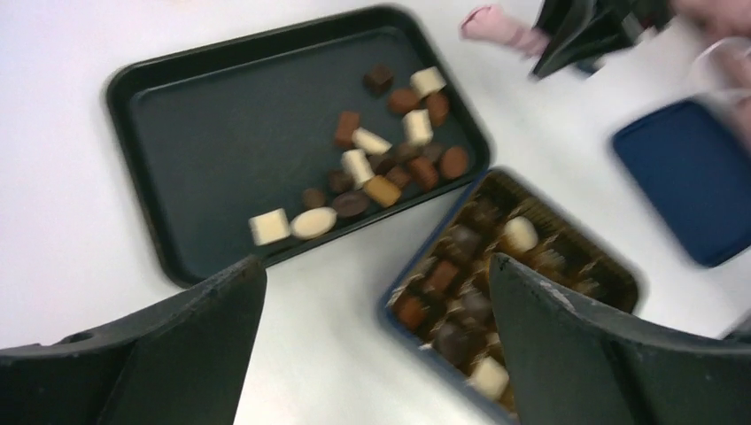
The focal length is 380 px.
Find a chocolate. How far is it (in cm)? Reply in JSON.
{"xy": [379, 79], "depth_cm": 42.2}
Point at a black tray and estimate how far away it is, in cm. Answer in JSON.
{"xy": [225, 108], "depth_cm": 39.7}
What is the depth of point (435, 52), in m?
0.435
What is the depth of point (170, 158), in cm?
36.9
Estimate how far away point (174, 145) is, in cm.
37.3
